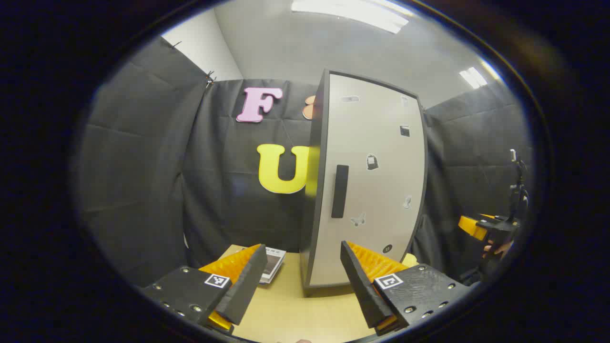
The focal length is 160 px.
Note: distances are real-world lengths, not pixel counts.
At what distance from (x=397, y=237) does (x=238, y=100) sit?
1378mm

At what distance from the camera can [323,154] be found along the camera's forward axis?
0.413 m

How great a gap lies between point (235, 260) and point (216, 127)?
44.55 inches

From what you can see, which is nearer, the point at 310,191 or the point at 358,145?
the point at 358,145

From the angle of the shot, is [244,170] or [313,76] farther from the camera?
[313,76]

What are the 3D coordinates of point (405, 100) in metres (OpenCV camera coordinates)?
(0.395, -0.328, 0.430)

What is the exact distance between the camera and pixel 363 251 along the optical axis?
11.8cm

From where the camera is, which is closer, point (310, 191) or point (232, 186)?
point (310, 191)

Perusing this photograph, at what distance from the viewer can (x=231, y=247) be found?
87.5 cm

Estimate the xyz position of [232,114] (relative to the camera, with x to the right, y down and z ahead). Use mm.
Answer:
(-536, -510, 977)

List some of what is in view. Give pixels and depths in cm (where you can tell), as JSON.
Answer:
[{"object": "wooden table", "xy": [295, 309]}, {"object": "tall cabinet", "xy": [366, 181], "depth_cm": 41.6}]

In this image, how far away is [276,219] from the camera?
0.931 m

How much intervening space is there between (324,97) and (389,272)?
18.95 inches

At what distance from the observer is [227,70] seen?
1.856m

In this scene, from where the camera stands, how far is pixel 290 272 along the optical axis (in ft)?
2.195

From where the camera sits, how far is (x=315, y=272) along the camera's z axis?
1.394 feet

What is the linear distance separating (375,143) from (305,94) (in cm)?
93.1

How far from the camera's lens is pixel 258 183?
3.086ft
